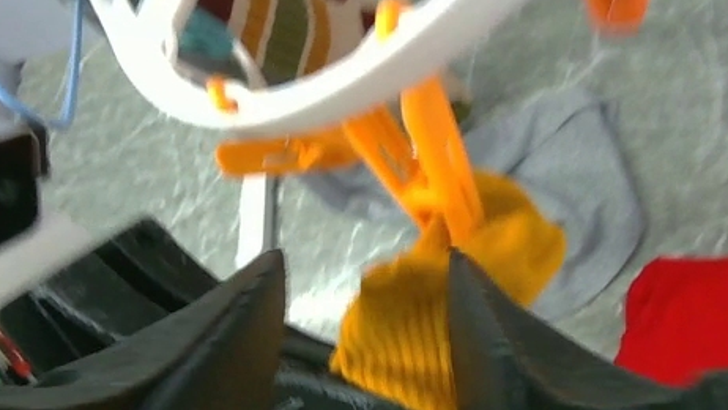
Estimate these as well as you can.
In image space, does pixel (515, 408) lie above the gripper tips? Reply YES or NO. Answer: NO.
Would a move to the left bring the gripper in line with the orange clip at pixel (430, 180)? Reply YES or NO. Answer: NO
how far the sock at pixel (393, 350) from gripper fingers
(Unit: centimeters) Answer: Around 4 centimeters to the sock at pixel (393, 350).
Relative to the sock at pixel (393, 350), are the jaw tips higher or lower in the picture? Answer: In the picture, the jaw tips appear higher than the sock at pixel (393, 350).
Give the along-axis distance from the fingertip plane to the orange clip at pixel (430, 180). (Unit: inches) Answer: It's 1 inch.
